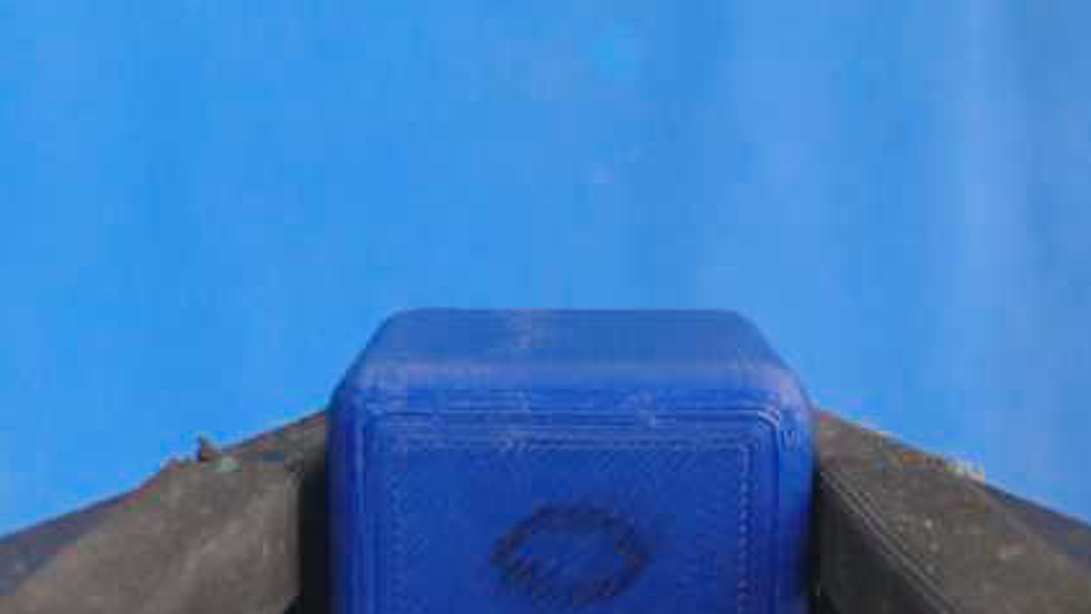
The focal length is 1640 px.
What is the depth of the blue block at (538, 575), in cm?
13.3
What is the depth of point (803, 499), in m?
0.133
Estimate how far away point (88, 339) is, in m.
0.378
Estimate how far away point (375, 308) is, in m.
0.379
